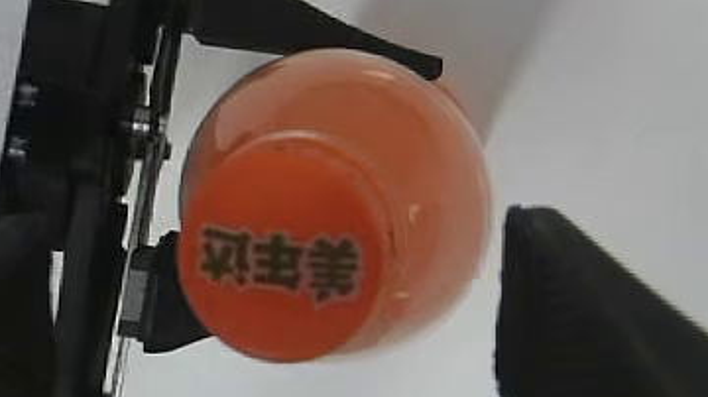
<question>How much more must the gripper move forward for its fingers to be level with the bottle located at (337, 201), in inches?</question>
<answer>0.4 in</answer>
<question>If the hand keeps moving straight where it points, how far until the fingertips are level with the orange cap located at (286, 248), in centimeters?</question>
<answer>0.7 cm</answer>
